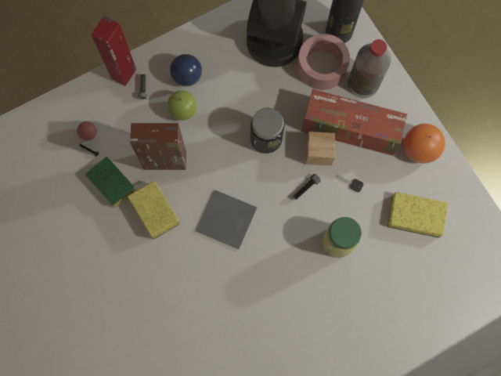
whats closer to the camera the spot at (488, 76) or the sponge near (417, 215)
the sponge near (417, 215)
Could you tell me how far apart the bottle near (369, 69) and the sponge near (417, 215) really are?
0.30m
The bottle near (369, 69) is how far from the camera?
1.26m
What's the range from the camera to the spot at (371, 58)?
1.25m
